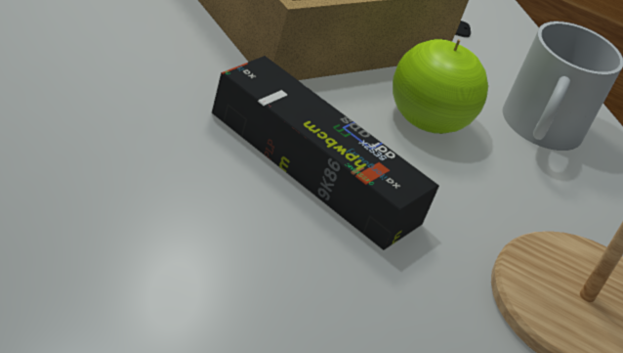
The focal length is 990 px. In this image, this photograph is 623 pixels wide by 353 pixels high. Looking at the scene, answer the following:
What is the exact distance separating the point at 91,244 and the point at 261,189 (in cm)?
13.9

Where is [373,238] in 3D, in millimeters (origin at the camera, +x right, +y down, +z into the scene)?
(45, 44, 714)

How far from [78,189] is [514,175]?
14.10 inches

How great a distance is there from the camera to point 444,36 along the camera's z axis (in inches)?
36.16

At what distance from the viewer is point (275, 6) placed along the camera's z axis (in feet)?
2.630

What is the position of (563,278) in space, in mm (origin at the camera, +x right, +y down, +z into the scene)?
(183, 74, 718)

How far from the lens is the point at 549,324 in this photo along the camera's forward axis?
67.7 cm

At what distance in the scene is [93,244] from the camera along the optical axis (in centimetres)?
64.6

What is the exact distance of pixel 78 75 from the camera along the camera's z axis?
77.8 cm

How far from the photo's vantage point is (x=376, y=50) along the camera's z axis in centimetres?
87.9

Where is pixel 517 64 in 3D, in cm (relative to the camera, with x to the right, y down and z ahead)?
(20.2, -11.0, 97.0)

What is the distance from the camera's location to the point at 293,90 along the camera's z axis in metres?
0.764

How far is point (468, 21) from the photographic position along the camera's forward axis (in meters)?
1.013

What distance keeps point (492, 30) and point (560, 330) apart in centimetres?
42.1

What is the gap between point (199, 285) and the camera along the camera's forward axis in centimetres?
64.3

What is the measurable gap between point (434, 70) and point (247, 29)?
16.6 centimetres
